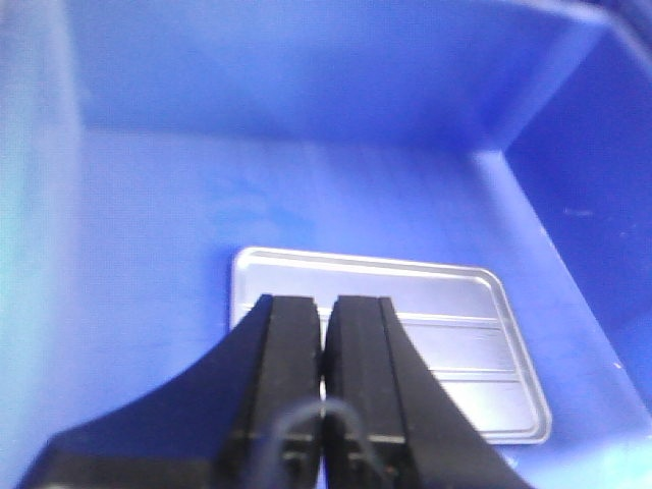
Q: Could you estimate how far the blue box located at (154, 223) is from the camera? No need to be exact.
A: 37 centimeters
